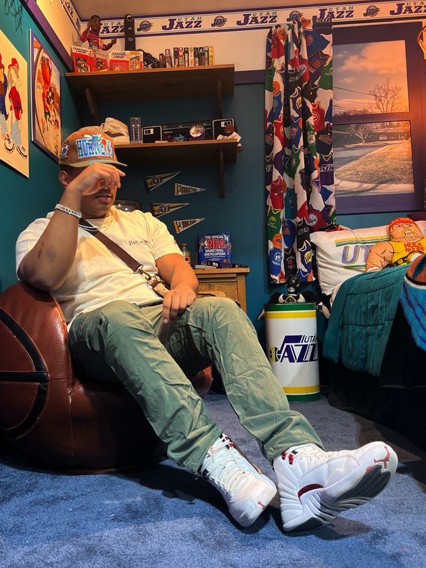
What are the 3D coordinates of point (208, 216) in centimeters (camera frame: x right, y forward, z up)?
(-3, 353, 47)

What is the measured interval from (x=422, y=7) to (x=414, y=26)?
0.15 m

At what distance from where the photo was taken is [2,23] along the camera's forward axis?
2060mm

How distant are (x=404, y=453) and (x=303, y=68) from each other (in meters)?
2.64

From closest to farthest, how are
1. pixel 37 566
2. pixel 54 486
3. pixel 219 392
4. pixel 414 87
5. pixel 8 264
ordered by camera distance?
pixel 37 566 < pixel 54 486 < pixel 8 264 < pixel 219 392 < pixel 414 87

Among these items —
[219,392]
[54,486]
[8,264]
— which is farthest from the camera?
[219,392]

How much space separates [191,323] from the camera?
4.51 feet

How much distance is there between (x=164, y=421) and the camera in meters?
1.15

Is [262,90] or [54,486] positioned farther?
[262,90]

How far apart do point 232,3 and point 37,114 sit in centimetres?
178

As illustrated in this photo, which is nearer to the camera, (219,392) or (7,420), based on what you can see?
(7,420)

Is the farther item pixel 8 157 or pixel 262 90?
pixel 262 90

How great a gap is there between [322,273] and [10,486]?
236cm

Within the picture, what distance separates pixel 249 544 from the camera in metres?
1.02

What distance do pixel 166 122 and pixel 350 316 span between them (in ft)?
6.38

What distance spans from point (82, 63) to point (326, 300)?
2176 millimetres

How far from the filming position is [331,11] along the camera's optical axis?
3521mm

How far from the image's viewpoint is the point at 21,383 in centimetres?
142

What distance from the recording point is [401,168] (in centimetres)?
350

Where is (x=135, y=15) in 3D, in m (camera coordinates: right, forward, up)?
(-0.55, 3.55, 1.90)

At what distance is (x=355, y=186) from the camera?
3.51 metres

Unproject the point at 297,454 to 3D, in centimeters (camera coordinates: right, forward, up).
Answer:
(17, 106, -35)

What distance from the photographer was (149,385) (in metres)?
1.17
